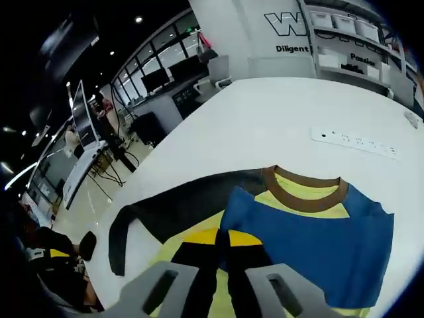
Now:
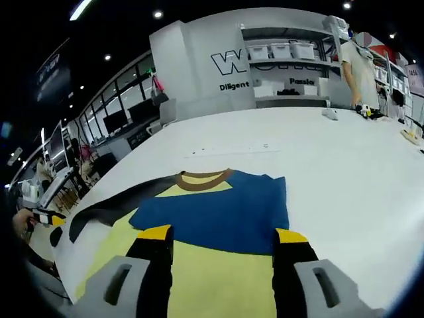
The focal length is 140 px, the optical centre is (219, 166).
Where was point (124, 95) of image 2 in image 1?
[161, 55]
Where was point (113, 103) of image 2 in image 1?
[150, 63]
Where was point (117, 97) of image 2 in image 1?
[154, 58]
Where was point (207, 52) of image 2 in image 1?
[259, 10]
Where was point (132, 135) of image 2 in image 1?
[177, 93]
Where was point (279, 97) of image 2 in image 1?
[343, 71]
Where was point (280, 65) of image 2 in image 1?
[341, 37]
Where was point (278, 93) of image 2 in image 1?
[342, 66]
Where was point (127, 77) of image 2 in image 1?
[164, 37]
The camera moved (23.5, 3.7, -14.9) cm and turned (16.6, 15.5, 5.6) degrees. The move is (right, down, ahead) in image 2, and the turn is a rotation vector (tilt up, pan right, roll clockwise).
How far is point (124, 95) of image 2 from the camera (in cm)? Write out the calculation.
In image 1: (161, 55)
Lens distortion: too large to triangulate
Depth by eye ~ 300.7 cm
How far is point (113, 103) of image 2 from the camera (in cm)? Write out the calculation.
In image 1: (150, 63)
Lens distortion: too large to triangulate
Depth by eye ~ 318.2 cm
